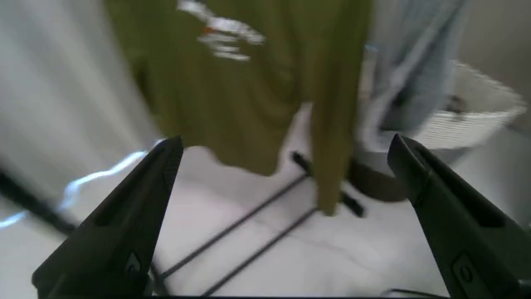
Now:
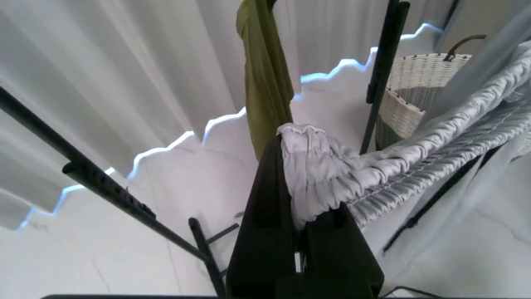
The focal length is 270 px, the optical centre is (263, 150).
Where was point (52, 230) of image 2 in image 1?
out of view
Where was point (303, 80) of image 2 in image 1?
hidden
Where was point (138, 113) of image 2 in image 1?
[73, 131]
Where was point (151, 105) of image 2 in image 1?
[90, 122]
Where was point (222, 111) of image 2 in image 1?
hidden
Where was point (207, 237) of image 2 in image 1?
[162, 270]
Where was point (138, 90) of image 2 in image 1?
[73, 104]
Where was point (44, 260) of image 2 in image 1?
out of view
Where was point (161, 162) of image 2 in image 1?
[103, 189]
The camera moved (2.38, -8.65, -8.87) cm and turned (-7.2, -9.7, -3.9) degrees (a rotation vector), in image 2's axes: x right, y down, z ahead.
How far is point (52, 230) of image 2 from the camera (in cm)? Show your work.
Same point in image 1: out of view, so can't triangulate
Depth by eye ≈ 122.7 cm
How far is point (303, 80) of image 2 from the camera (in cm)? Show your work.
Same point in image 1: hidden, so can't triangulate
Depth by eye ≈ 150.5 cm
